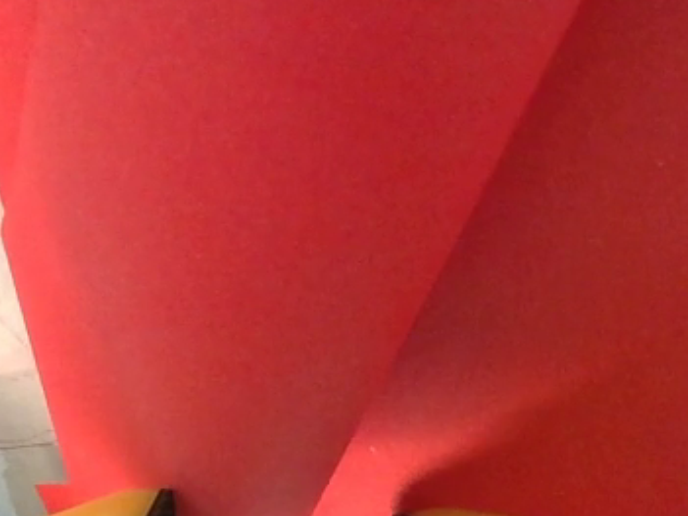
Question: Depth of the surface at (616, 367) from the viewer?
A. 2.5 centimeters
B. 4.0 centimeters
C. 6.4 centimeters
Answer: C

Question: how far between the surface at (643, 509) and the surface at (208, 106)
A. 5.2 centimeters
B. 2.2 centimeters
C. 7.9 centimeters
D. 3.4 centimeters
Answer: A

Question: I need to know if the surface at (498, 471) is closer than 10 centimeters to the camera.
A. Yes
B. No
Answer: A

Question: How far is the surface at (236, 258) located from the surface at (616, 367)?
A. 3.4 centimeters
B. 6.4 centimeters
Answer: A

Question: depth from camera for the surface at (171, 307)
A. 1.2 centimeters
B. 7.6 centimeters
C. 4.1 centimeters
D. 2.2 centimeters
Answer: B

